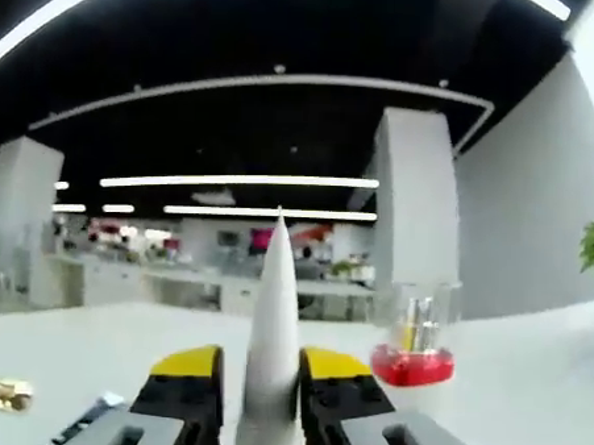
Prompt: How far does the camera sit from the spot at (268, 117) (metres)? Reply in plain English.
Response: In this image, the depth of the spot at (268, 117) is roughly 3.139 m.

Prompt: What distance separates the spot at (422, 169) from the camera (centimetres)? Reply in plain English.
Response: The range from the camera to the spot at (422, 169) is 254.8 cm.

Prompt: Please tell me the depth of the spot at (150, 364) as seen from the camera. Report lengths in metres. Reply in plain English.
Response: Relative to the camera, the spot at (150, 364) sits at a depth of 0.360 m.

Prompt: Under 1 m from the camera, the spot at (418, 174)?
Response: nope

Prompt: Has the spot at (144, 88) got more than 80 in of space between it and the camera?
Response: yep

